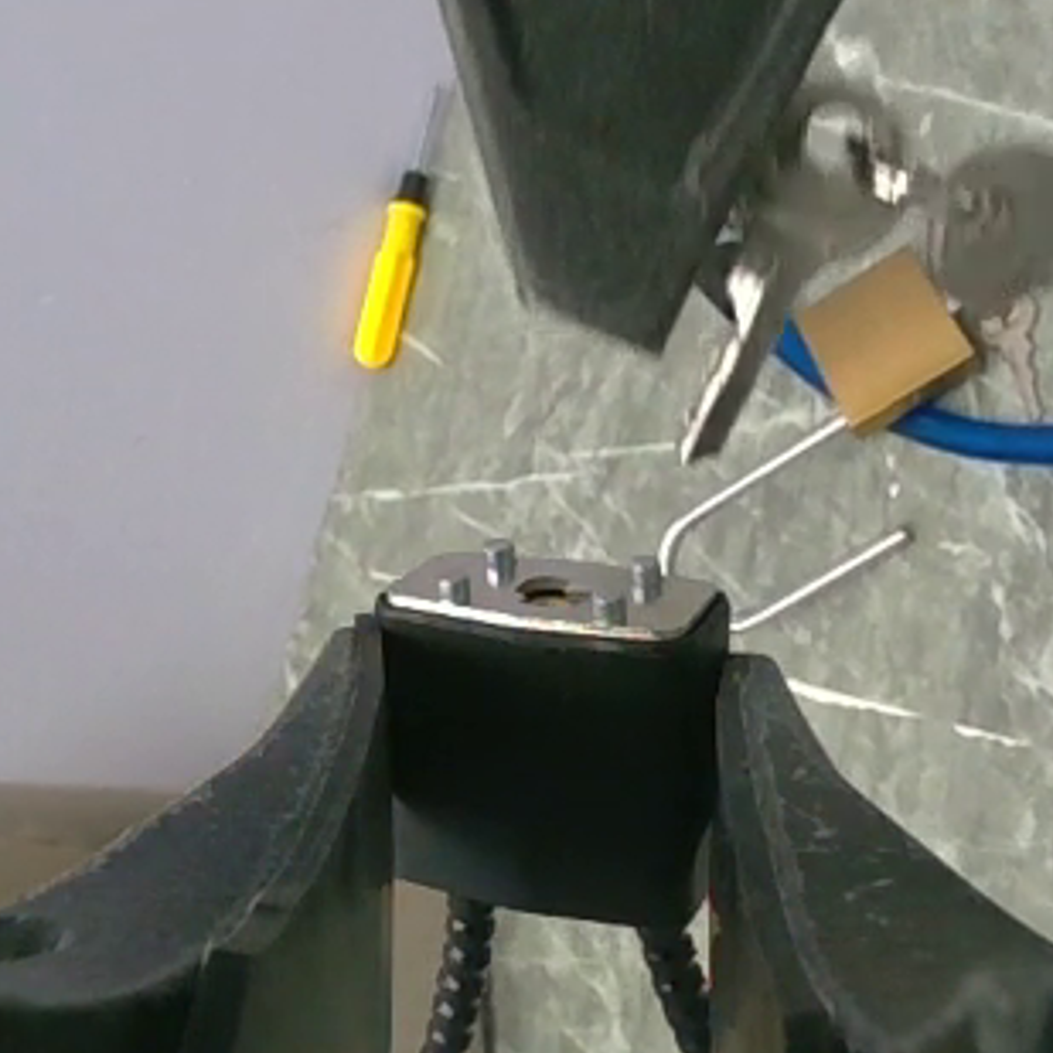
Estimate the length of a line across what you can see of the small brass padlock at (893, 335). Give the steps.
Real size ≈ 4.6 cm
Endpoints: (825, 378), (950, 301)
Size in pixels = sqrt((950 - 825)^2 + (378 - 301)^2) = 147 px
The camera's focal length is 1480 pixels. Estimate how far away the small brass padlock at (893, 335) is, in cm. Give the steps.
Depth = focal length * real size / size in pixels = 1480 * 4.6 / 147 = 46.3 cm
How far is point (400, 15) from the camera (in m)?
0.732
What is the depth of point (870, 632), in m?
0.472
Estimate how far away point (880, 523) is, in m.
0.480
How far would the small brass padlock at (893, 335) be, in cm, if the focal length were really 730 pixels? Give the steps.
Depth = focal length * real size / size in pixels = 730 * 4.6 / 147 = 22.8 cm
